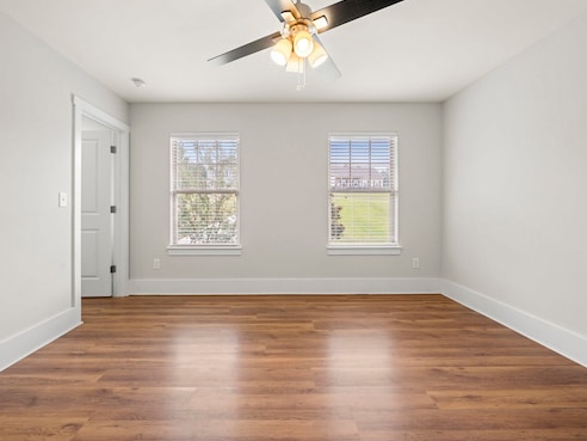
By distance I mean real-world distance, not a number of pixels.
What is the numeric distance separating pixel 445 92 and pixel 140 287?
4.52 meters

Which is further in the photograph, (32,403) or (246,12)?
(246,12)

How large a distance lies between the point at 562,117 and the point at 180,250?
414 cm

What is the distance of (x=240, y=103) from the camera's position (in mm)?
4574

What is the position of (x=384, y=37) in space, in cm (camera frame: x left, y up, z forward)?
(-73, 147, 285)

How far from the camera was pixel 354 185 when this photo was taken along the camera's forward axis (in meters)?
4.70

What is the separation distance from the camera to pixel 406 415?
5.96 ft

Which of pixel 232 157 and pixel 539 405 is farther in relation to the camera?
pixel 232 157

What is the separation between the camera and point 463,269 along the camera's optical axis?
13.7 feet

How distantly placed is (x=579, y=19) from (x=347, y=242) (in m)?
3.04

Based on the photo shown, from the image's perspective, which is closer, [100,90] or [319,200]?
[100,90]

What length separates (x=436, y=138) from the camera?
4675mm

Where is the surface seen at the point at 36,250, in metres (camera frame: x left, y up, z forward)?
(2.05, -0.24, 2.75)

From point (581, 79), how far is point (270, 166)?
3.14 m

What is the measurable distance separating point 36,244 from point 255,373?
2.03 m

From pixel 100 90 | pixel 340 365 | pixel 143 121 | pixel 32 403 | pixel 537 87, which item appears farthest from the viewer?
pixel 143 121

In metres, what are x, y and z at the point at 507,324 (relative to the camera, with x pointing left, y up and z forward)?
(-2.00, -0.97, 3.32)

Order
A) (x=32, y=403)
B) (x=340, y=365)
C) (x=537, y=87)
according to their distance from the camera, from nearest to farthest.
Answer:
(x=32, y=403) → (x=340, y=365) → (x=537, y=87)

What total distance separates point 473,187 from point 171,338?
349 centimetres

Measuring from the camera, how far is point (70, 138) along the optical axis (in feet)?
10.5

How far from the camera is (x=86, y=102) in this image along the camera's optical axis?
346 cm

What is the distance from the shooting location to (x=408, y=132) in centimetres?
466

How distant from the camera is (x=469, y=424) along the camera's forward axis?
174cm
